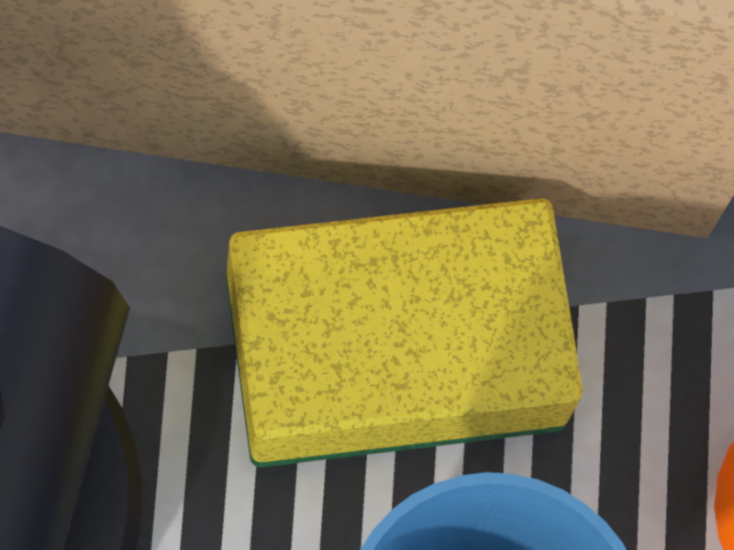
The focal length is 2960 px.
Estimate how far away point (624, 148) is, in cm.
85.4
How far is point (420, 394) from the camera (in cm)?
85.8
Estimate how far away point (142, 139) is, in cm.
90.3
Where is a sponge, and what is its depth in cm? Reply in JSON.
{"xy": [402, 332], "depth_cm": 86.3}
